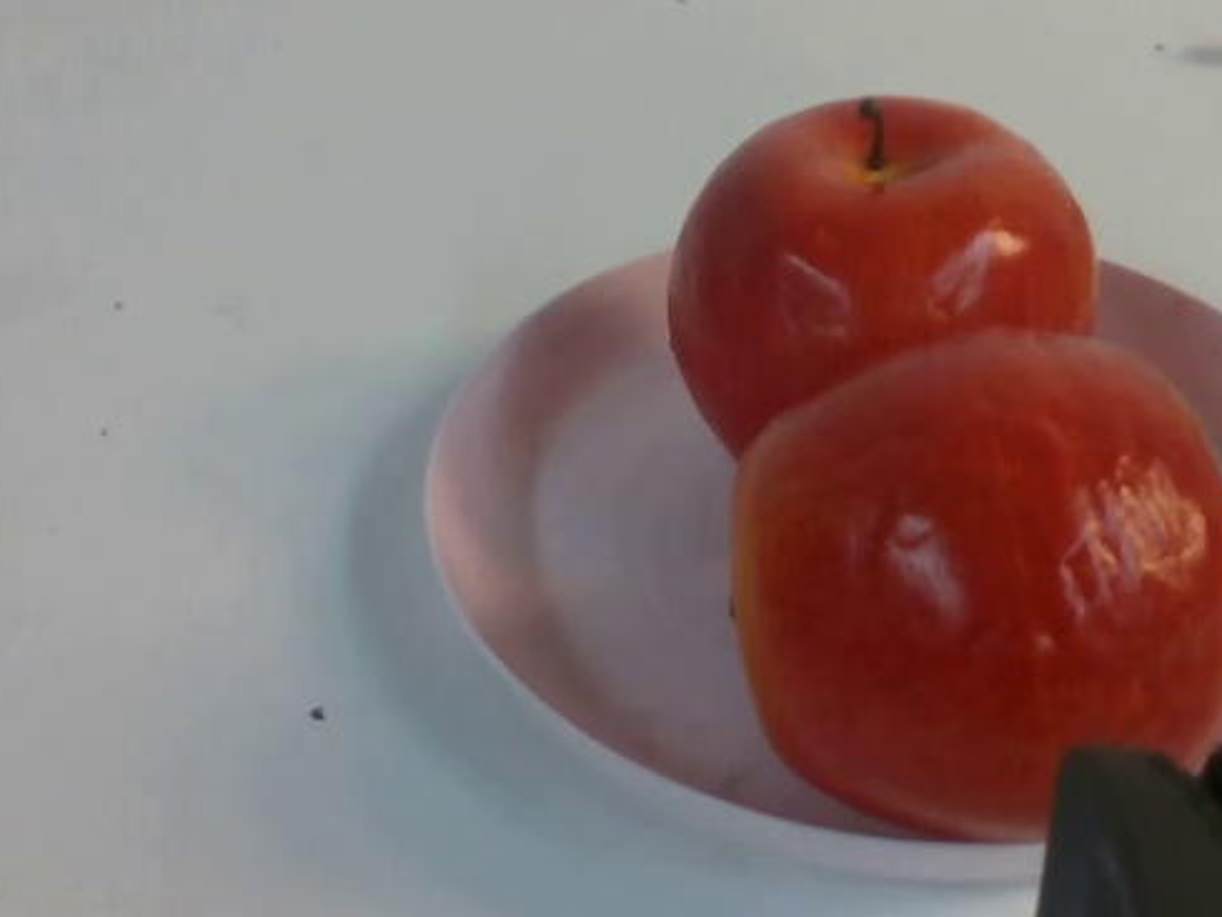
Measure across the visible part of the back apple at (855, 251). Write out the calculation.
Actual size ~ 7.6 cm
Edge pixels: (669, 316), (1059, 181)
Size in pixels = sqrt((1059 - 669)**2 + (316 - 181)**2) = 413 px
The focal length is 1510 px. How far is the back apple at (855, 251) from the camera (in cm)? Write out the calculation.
Distance from the camera = focal length * actual size / size in pixels = 1510 * 7.6 / 413 = 27.8 cm
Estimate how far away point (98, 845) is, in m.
0.261
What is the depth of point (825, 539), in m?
0.219
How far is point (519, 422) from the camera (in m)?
0.328
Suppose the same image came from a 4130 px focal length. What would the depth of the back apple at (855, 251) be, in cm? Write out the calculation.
Distance from the camera = focal length * actual size / size in pixels = 4130 * 7.6 / 413 = 76.0 cm
